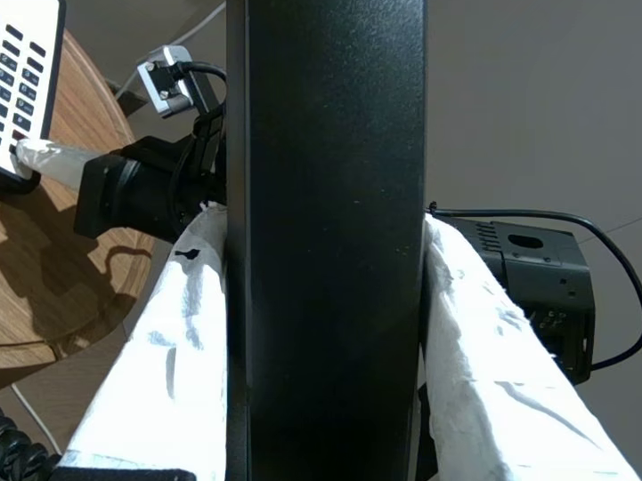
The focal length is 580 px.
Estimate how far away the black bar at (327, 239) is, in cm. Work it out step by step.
True size ~ 3.7 cm
Endpoints: (228, 239), (420, 239)
Size in pixels = 420 - 228 = 192 px
Depth = focal length * true size / size in pixels = 580 * 3.7 / 192 = 11.2 cm
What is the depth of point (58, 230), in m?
0.473
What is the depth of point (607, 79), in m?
0.912
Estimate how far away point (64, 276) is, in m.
0.458
